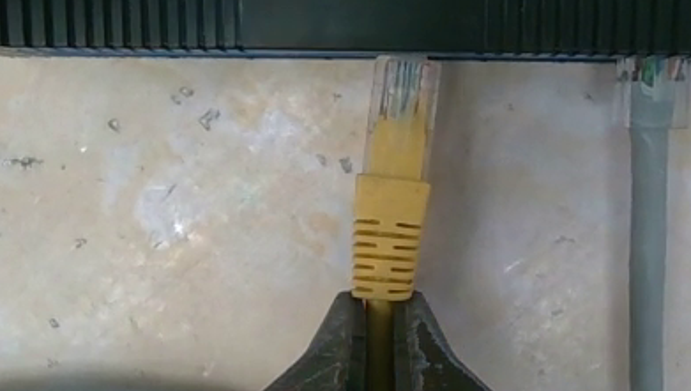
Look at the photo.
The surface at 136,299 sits six inches from the camera.
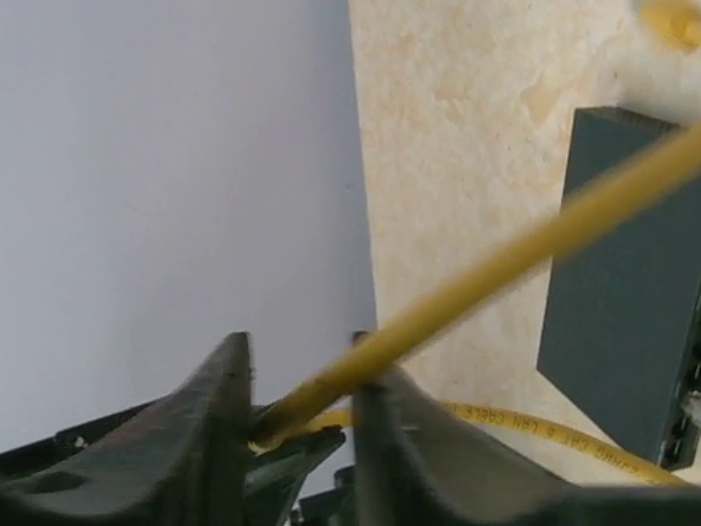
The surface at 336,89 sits thirty-one inches from the camera.
